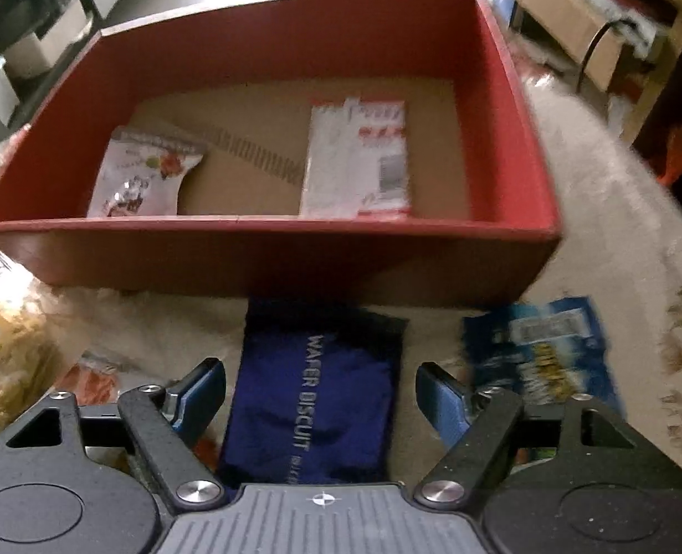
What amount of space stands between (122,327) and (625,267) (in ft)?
0.887

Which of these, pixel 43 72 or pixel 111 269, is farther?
pixel 43 72

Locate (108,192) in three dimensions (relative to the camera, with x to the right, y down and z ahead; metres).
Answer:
(-0.135, -0.049, 0.211)

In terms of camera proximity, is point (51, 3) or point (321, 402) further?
point (51, 3)

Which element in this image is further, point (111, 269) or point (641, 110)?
point (641, 110)

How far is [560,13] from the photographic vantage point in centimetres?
29.1

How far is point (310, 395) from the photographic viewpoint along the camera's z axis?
0.159 m

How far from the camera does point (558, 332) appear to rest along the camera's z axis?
0.162 meters

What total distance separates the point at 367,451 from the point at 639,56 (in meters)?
0.359

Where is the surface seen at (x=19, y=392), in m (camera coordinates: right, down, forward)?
(-0.173, 0.063, 0.167)

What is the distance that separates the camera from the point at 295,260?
0.153m

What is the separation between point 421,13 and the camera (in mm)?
214

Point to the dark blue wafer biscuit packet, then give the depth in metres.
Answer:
[319,388], 0.160 metres

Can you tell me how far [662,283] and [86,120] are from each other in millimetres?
375

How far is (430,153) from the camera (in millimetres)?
223

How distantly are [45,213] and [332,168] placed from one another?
0.178 meters

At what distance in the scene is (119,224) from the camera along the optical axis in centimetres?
14.2

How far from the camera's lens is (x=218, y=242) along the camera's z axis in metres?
0.145

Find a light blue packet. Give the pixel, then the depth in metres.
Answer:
[541,349], 0.159 metres
